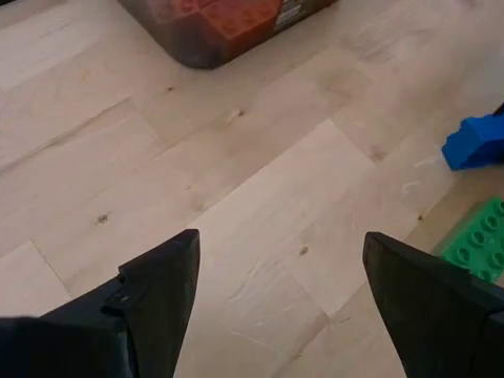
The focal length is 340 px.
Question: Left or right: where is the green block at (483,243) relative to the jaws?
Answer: right

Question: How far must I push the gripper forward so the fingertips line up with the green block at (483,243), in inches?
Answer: ~3.4 in

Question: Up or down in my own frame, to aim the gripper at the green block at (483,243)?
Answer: down

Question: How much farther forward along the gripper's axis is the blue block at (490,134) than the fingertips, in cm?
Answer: ~12.9 cm

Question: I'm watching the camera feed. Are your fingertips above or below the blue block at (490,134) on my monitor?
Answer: below

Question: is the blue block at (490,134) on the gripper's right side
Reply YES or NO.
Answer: YES

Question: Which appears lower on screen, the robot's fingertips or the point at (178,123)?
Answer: the robot's fingertips

